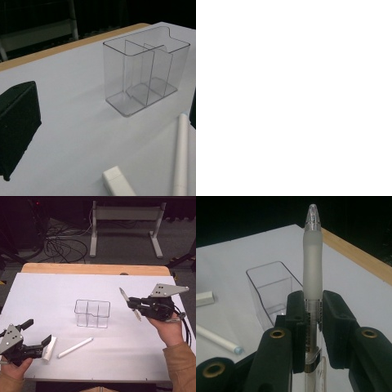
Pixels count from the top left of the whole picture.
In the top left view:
The organizer at pixel (145, 69) — how wide is it in reality? Answer in metres. Format: JSON -> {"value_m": 0.135}
Need the farther of the block at pixel (117, 181) and the organizer at pixel (145, 69) from the camera. Format: JSON -> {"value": "organizer"}
How far from the camera would you say the white pen at pixel (180, 154) is? Answer in metres. Format: JSON -> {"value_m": 0.207}
